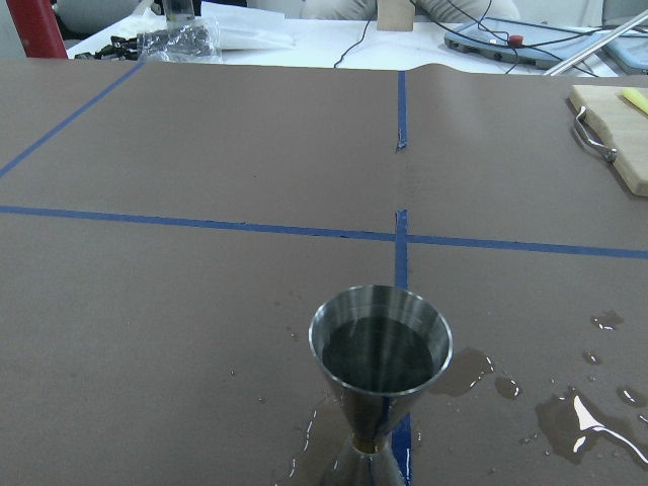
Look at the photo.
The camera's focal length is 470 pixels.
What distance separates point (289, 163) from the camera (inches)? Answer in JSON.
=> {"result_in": 19}
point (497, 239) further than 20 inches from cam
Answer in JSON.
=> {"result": false}
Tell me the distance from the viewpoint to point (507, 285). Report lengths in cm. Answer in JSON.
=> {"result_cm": 34}
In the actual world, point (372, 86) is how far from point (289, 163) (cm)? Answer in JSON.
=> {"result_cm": 24}
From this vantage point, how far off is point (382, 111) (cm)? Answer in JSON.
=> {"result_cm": 58}
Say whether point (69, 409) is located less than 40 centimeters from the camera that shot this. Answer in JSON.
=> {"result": true}
